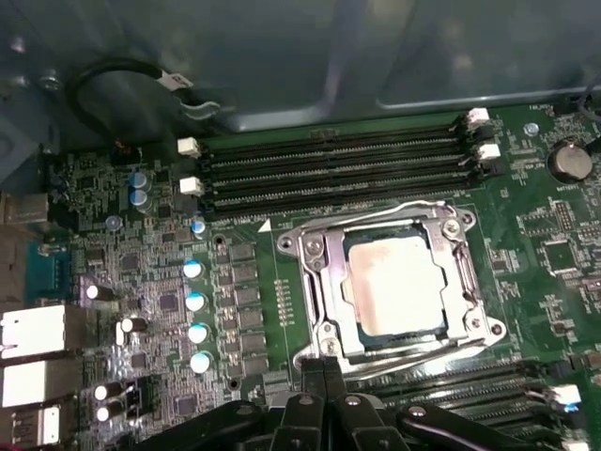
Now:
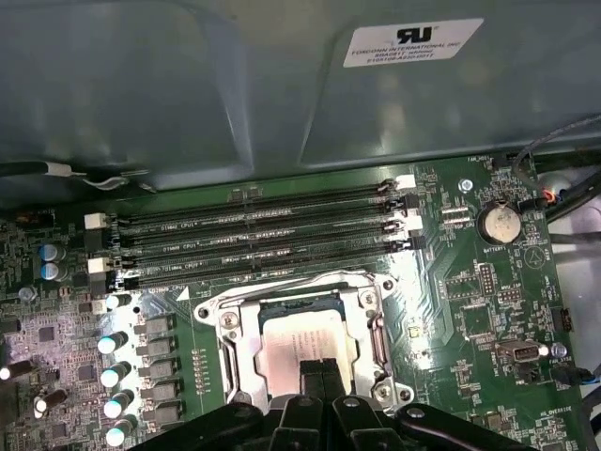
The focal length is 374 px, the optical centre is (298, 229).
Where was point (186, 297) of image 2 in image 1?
[268, 228]
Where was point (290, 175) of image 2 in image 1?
[364, 118]
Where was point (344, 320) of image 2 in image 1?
[428, 248]
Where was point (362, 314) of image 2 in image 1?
[445, 243]
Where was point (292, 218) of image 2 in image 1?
[369, 154]
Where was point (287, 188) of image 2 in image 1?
[362, 129]
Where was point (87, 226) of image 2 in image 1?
[180, 150]
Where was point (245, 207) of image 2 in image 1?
[325, 143]
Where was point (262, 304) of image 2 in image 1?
[346, 233]
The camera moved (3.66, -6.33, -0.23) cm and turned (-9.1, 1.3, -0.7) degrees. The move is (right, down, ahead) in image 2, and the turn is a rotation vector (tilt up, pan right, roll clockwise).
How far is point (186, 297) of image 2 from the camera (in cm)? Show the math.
Match in image 1: (268, 228)
Lens distortion: small
With the camera's turn undone = (268, 228) rotated by (9.1, -1.3, 0.7) degrees = (259, 168)
Parallax in y = 168 - 297 = -129 px
Pixels from centre = 168 - 229 = -61 px
Depth = (focal length * move down - pixels from centre * move ahead) / parallax = (374 * (-6.33) - (-61) * (-0.23)) / (-129) = (-2367.42 - 14.03) / (-129) = -2381.45 / (-129) = 18.5 cm
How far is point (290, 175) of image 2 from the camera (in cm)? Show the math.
Match in image 1: (364, 118)
Lens distortion: small
With the camera's turn undone = (364, 118) rotated by (9.1, -1.3, 0.7) degrees = (361, 51)
Parallax in y = 51 - 175 = -124 px
Pixels from centre = 51 - 229 = -178 px
Depth = (focal length * move down - pixels from centre * move ahead) / parallax = (374 * (-6.33) - (-178) * (-0.23)) / (-124) = (-2367.42 - 40.94) / (-124) = -2408.36 / (-124) = 19.4 cm
